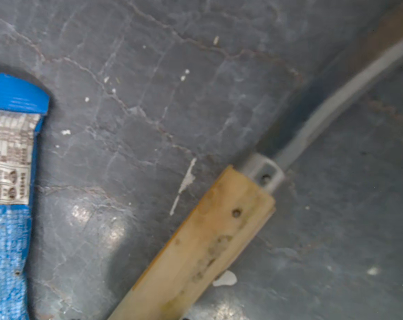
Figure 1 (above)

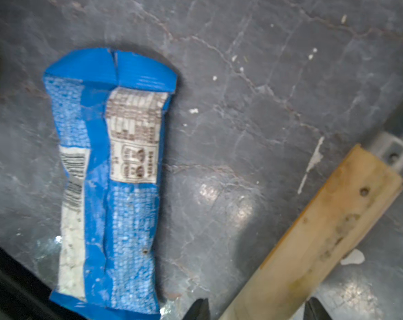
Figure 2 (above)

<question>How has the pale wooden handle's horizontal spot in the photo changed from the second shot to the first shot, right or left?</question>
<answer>Left.</answer>
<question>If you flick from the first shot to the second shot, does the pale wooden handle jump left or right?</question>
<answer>Right.</answer>
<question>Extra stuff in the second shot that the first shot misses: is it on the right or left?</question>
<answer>Left.</answer>
